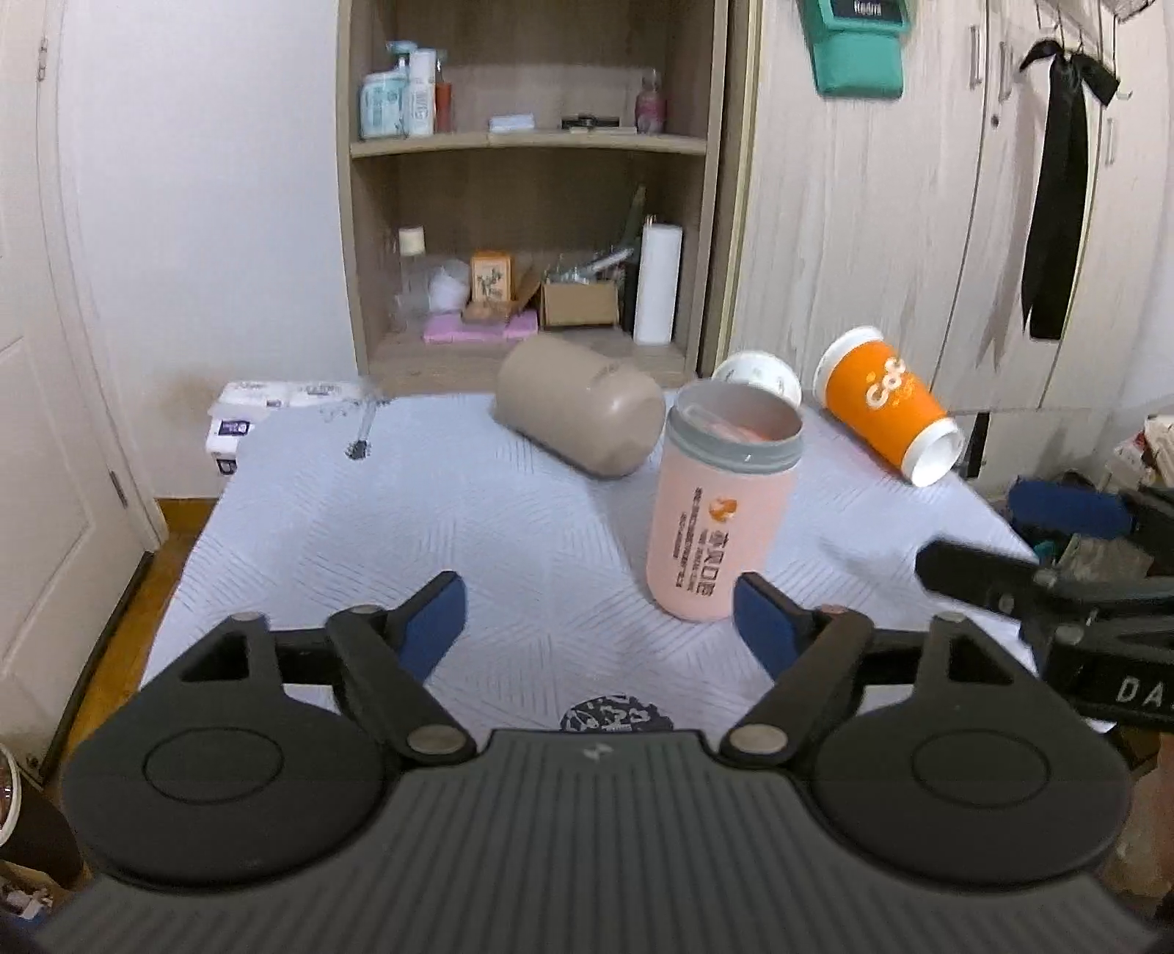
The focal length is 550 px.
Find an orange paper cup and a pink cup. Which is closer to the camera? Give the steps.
Orange paper cup: pixel (866, 385), depth: about 41.6 cm
Pink cup: pixel (731, 439), depth: about 21.0 cm
Comparison: 21.0 < 41.6
Answer: pink cup
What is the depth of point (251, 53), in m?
0.699
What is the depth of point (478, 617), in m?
0.267
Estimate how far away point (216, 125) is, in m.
0.761
